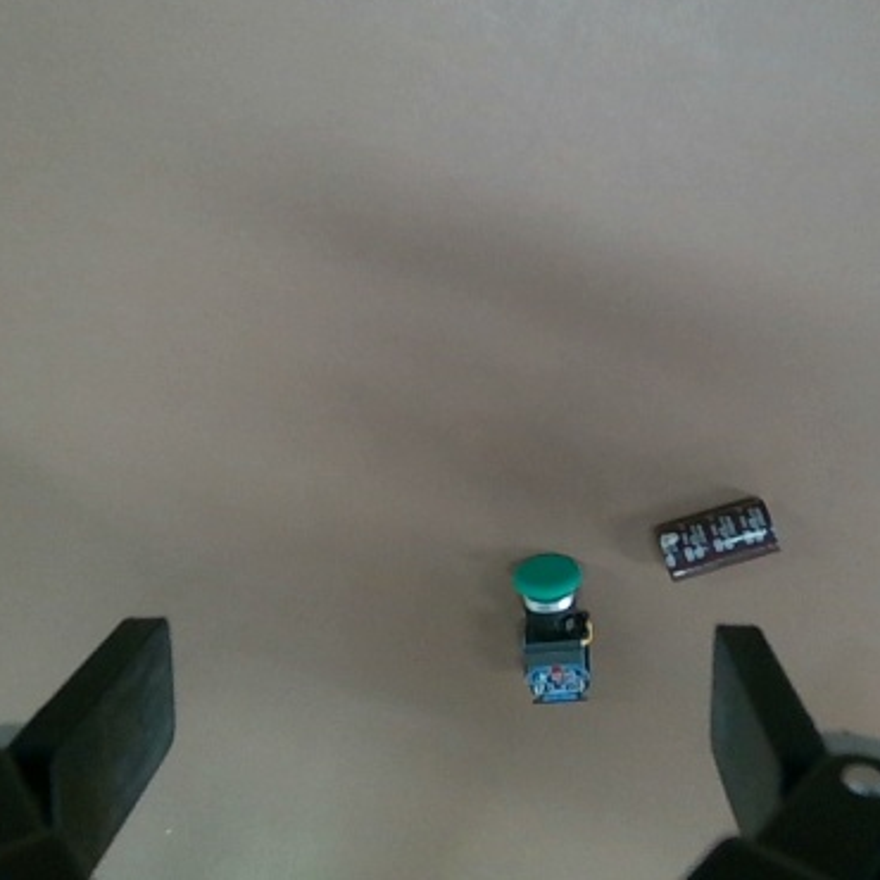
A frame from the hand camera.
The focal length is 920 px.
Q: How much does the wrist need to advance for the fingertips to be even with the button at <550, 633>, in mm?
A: Still 331 mm.
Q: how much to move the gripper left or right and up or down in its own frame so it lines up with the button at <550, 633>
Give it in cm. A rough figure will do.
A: To line the gripper up with the button at <550, 633> in its own frame, it should move 4 cm to the right and 16 cm down.
